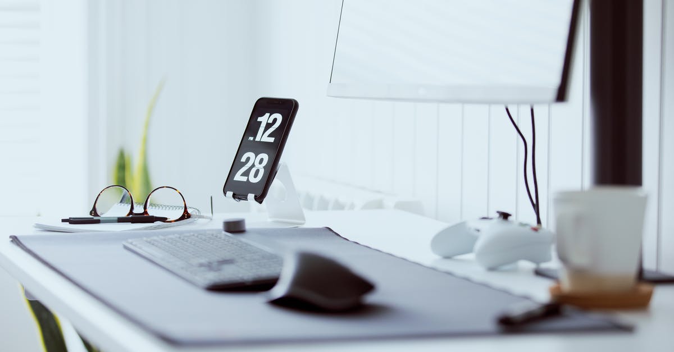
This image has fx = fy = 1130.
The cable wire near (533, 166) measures 5 millimeters across.
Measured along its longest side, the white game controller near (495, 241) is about 124 millimeters.
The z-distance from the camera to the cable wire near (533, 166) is 1422 millimeters.
